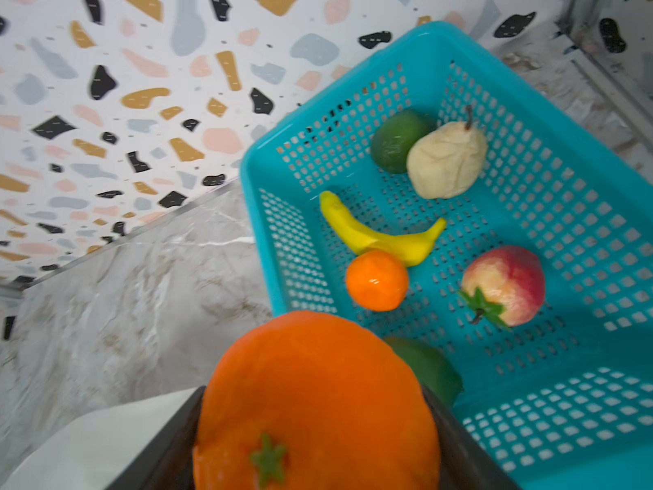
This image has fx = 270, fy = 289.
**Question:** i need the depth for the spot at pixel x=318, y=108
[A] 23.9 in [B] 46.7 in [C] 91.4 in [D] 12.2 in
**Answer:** D

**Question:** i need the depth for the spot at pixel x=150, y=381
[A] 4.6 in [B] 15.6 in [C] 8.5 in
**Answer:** B

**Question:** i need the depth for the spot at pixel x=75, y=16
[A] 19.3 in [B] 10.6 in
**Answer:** B

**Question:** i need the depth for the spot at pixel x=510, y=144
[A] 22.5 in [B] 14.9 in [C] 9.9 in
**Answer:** C

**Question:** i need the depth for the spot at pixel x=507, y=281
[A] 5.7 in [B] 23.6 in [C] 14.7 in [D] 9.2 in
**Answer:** D

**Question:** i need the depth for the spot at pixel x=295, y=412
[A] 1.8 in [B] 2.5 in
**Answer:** B

